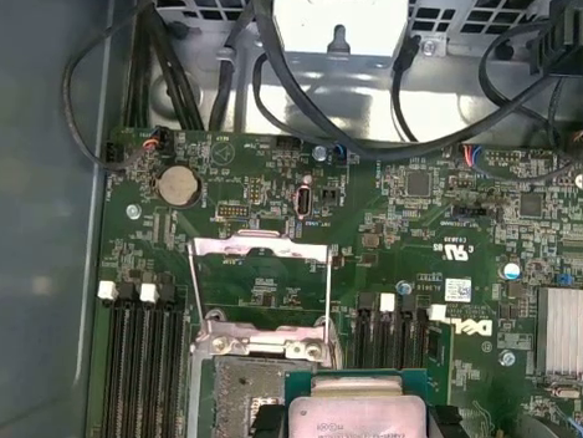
Range to point [433, 108] (m)?

0.266

Range to the cover at pixel [259, 246] (m)?

0.254

Range to point [556, 123] (m)?

0.255

Range to point [358, 372] (m)?

0.158

Range to point [514, 367] (m)?

0.237

Range to point [430, 312] (m)?

0.225

What distance is there between the cover at pixel [259, 246] and point [433, 108] (m)?

0.120

From where this photo was taken, how far away is point [47, 159] (m)?

0.217

